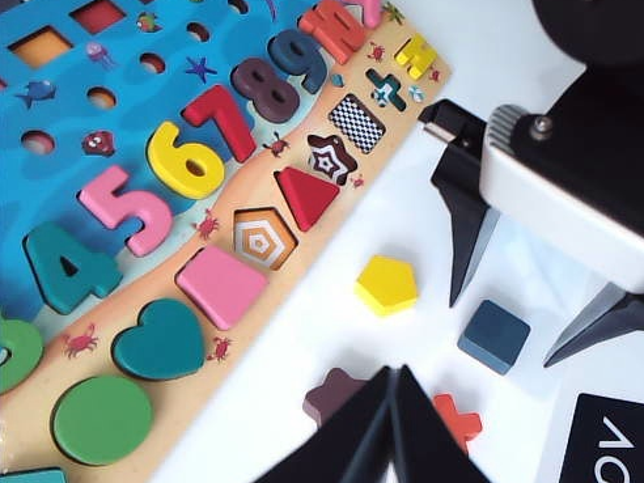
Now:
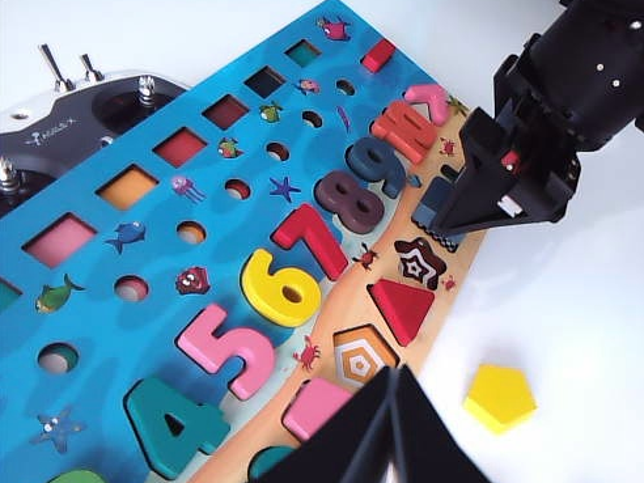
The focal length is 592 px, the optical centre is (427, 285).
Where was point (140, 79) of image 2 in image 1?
out of view
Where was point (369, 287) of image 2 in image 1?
[276, 173]
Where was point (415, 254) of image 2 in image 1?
[329, 150]
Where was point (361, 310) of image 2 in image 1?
[266, 194]
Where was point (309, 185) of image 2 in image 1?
[226, 68]
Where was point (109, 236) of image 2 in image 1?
[19, 91]
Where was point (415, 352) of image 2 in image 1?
[314, 237]
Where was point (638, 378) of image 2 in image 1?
[519, 284]
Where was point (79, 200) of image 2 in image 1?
out of view
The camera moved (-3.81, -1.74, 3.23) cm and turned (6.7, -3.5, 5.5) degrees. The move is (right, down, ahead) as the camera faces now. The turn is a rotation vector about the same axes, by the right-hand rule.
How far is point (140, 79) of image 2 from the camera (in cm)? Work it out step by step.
In image 1: out of view, so can't triangulate
Depth ≈ 33.7 cm
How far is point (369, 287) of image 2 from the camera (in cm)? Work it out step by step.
In image 1: (276, 173)
Lens distortion: small
Corrected for the turn = (276, 173) rotated by (-6.7, 3.5, -5.5) degrees = (309, 257)
Parallax in x = 309 − 369 = -60 px
Pixels from centre = 309 − 427 = -118 px
Depth = (focal length × move right − pixels from centre × move ahead) ÷ parallax = (592 × (-3.81) − (-118) × 3.23) ÷ (-60) = (-2255.52 − (-381.14)) ÷ (-60) = -1874.38 ÷ (-60) = 31.2 cm
